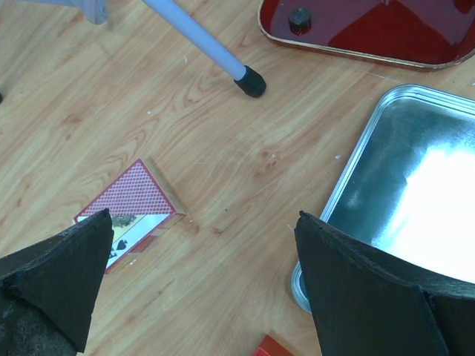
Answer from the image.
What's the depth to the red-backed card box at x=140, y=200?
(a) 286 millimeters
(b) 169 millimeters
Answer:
a
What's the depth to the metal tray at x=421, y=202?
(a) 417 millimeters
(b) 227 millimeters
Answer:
b
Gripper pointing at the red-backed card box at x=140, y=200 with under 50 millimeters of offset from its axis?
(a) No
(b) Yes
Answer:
a
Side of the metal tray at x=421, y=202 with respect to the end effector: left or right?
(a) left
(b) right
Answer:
b
